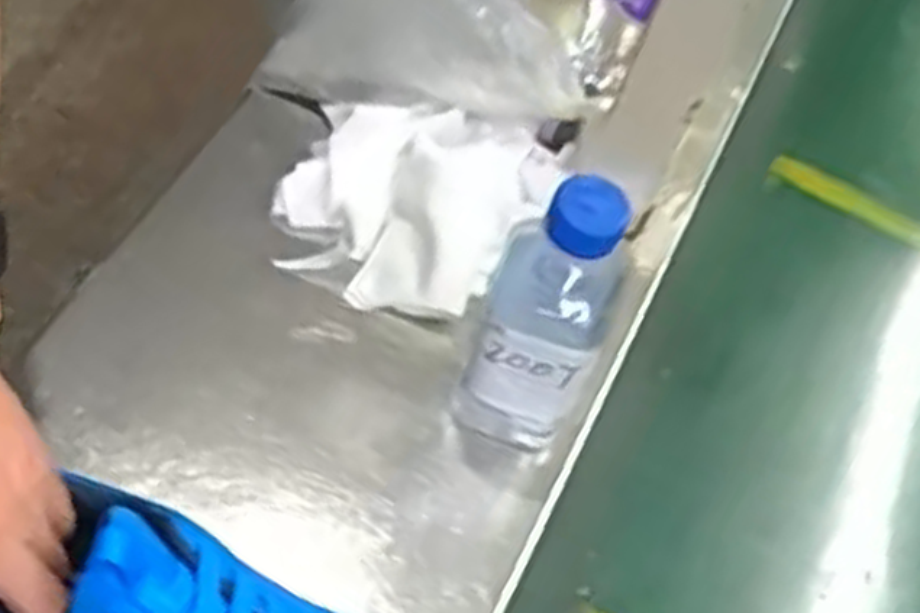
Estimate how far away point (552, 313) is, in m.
0.51
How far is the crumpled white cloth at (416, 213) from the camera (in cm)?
64.6
